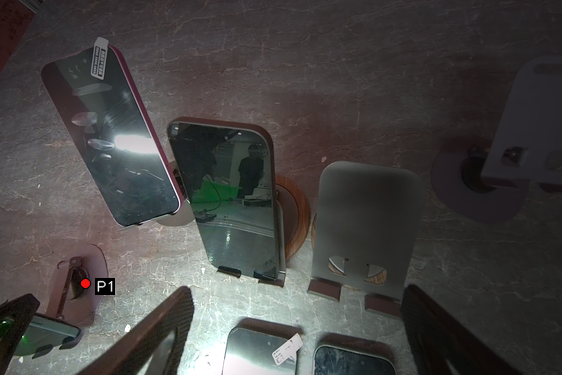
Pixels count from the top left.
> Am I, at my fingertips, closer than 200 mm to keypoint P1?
no
